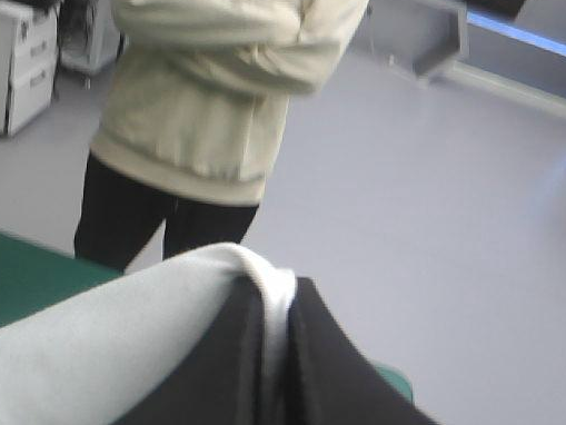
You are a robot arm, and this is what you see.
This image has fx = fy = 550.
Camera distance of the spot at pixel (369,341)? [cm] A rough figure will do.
211 centimeters
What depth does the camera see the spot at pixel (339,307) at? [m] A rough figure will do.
2.20 meters
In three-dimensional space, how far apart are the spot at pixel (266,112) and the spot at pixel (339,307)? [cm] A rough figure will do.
129 centimeters
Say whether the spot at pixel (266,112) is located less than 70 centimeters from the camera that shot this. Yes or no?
no
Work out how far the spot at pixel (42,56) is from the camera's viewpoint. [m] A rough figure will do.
2.51 meters
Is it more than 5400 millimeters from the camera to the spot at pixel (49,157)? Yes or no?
no
